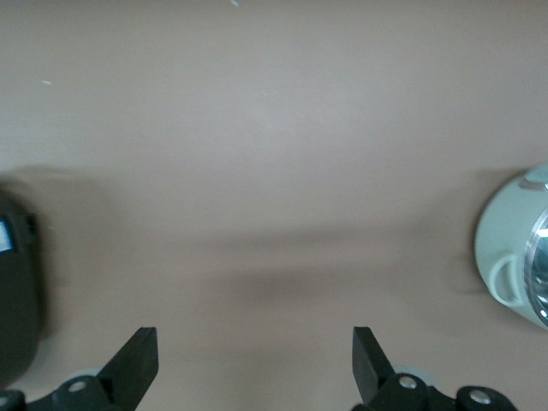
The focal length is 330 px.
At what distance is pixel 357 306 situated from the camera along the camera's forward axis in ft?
1.881

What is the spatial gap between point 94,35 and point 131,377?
582 millimetres

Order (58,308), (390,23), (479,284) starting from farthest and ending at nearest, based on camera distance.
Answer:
(58,308), (479,284), (390,23)

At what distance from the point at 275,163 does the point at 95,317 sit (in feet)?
1.403

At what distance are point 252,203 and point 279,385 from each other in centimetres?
33.7

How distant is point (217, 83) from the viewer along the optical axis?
0.532 meters

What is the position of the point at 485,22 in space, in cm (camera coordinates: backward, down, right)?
(-50.2, -28.5, 31.9)

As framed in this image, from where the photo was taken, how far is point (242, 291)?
579 millimetres

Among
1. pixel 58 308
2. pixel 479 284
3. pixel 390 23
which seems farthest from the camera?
pixel 58 308

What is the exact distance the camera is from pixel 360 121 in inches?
20.90

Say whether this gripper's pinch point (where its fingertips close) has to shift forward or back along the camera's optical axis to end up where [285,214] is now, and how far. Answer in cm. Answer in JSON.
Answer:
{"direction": "forward", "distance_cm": 39.3}

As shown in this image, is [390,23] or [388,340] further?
[388,340]

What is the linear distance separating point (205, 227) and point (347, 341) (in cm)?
31.9

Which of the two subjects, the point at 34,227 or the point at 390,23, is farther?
the point at 34,227

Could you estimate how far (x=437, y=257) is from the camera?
55.6cm

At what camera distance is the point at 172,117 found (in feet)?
1.781

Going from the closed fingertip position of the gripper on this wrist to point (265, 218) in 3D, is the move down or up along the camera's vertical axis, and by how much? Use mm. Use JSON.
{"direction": "up", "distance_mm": 46}

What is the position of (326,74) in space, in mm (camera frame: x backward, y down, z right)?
(-523, -212, 79)

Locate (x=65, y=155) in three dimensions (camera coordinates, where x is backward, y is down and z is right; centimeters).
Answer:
(-55.9, -9.1, -35.9)

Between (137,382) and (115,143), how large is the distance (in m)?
0.505

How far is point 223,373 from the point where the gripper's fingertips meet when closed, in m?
0.507

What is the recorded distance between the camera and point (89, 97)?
1.784 ft

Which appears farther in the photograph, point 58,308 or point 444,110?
point 58,308

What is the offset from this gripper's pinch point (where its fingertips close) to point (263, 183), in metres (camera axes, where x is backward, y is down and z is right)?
(-0.387, -0.105, -0.012)

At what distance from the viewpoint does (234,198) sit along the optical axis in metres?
0.557

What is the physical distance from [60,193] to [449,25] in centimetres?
69.3

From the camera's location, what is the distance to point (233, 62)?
0.527 m
